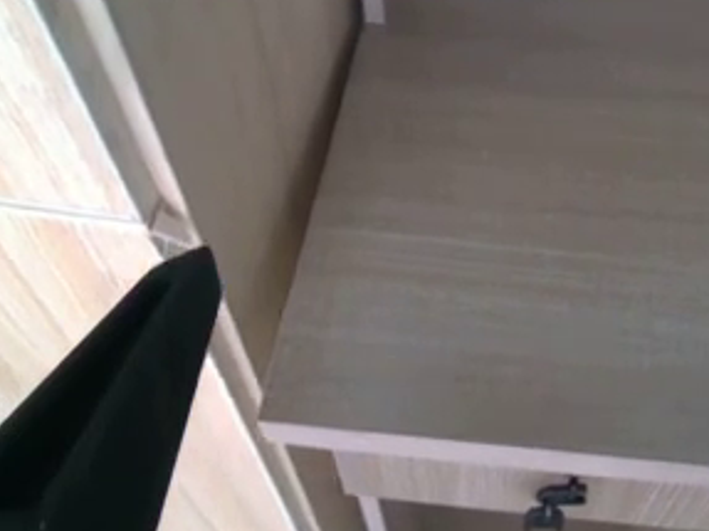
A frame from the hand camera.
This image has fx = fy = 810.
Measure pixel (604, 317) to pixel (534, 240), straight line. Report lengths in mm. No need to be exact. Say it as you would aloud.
Sixty-five millimetres
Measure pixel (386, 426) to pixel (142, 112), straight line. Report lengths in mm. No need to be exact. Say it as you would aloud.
One hundred ninety-three millimetres
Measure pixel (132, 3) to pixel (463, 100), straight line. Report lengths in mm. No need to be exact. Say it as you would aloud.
Two hundred eighty-eight millimetres
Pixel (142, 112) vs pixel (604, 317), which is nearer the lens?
Pixel (142, 112)
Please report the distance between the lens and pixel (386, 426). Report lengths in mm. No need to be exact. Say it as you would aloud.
Four hundred twenty-three millimetres
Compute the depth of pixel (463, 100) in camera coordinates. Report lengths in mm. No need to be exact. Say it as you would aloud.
Five hundred sixty-one millimetres
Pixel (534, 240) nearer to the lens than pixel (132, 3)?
No
